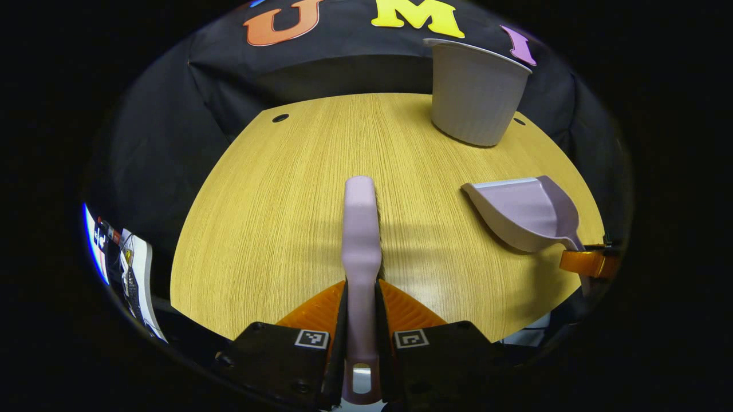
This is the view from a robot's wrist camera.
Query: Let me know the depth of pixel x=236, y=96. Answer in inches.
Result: 20.3
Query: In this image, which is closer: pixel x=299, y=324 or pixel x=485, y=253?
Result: pixel x=299, y=324
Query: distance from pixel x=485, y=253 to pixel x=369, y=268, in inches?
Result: 5.7
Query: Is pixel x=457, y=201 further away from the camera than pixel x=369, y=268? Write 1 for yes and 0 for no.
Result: 1
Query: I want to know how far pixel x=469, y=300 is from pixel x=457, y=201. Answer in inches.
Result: 5.6
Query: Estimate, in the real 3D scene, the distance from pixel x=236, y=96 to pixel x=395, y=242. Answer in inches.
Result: 37.1
